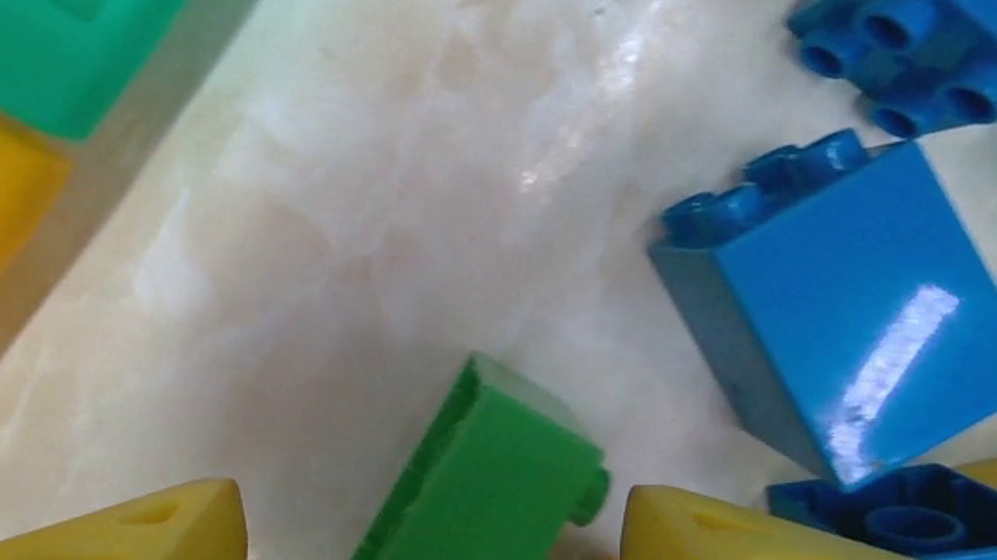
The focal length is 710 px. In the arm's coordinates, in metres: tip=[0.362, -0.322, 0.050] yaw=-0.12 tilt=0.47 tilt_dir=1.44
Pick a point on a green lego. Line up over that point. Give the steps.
Green lego: at (458, 542)
Going straight down, the gripper lands at: (433, 501)
Error right in the image ≈ 0.004 m
Error up in the image ≈ -0.007 m
Image right, in the arm's axes = (cos(yaw), sin(yaw)) = (cos(-0.12), sin(-0.12)) = (0.993, -0.120)
Image up, in the arm's axes = (-sin(yaw), cos(yaw)) = (0.120, 0.993)
Move = error right · image right + error up · image up = 0.004 · (0.993, -0.120) + (-0.007) · (0.120, 0.993) = (0.003, -0.007) m
New position = tip + move = (0.362, -0.322) + (0.003, -0.007) = (0.365, -0.329) m
Distance to move = √(0.003² + (-0.007)²) = 0.008 m
Already lined up (within 0.02 m)? 0.008 < 0.02, so yes
